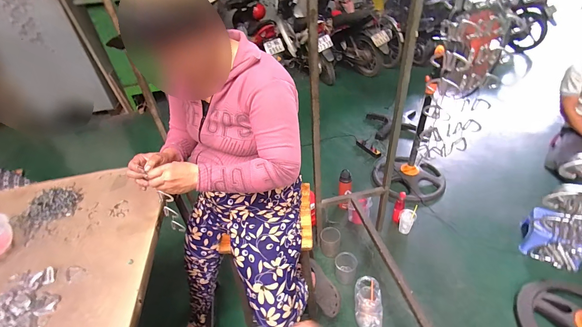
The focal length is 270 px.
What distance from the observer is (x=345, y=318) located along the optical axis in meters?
1.26

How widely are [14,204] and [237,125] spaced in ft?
2.75

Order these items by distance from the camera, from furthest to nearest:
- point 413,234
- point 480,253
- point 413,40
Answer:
point 413,234
point 480,253
point 413,40

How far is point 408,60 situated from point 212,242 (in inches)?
39.23

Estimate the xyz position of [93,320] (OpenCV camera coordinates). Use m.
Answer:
(-0.393, 0.314, 0.548)

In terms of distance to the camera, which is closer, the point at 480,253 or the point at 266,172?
the point at 266,172

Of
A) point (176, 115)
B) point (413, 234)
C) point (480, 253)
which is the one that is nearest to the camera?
point (176, 115)

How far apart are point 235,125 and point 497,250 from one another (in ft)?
5.19

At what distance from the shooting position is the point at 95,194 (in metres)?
0.89

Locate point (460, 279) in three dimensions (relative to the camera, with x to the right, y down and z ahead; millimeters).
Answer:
(873, 600, 1392)

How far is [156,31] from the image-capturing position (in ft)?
1.90

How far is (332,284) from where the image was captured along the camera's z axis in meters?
1.10

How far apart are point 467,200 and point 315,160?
1182mm

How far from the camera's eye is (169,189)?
0.63 metres

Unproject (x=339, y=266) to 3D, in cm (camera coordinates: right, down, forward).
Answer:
(25.4, 53.6, 141.1)

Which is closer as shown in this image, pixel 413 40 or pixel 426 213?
pixel 413 40

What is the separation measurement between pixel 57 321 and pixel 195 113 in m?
0.55

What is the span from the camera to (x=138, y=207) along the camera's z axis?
2.690 feet

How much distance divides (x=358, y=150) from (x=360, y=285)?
1.36 metres

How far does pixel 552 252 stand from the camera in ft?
1.55

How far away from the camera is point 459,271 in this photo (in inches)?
55.79

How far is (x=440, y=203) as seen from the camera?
181.9 cm

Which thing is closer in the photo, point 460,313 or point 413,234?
point 460,313
